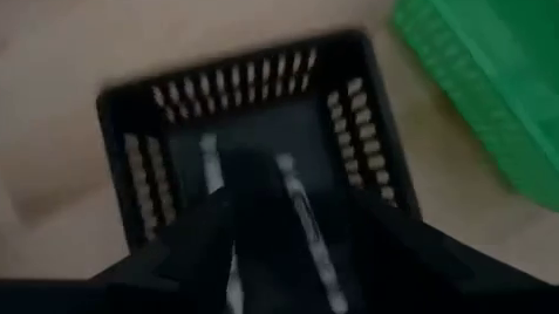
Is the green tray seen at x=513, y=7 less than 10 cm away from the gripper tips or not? no
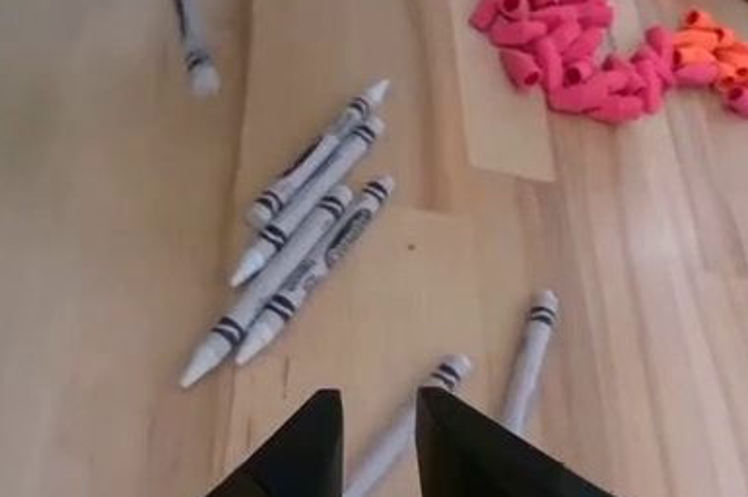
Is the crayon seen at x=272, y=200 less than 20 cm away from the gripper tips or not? yes
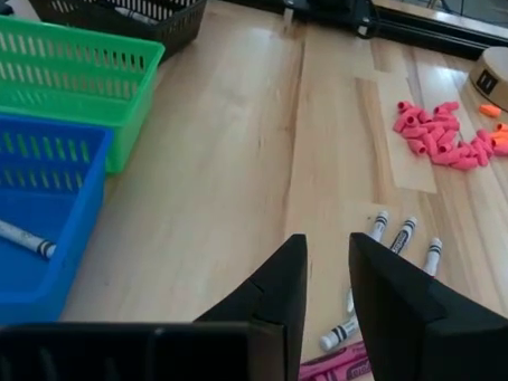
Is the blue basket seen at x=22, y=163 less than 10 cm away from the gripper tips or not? no
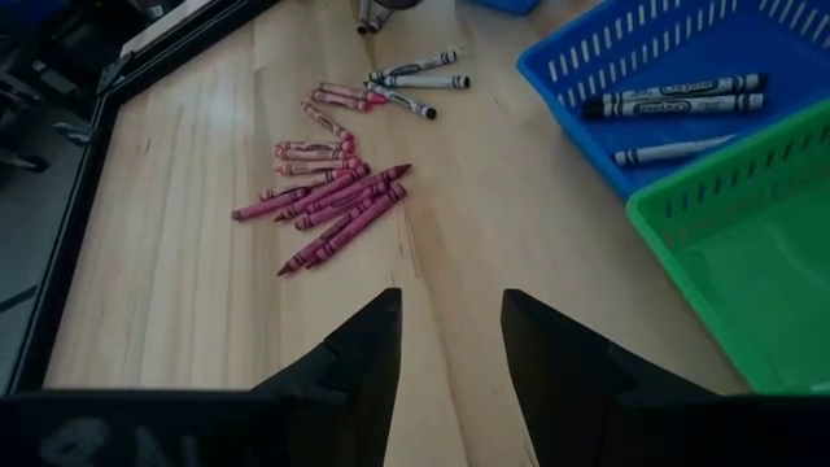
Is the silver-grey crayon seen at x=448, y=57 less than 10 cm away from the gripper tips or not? no
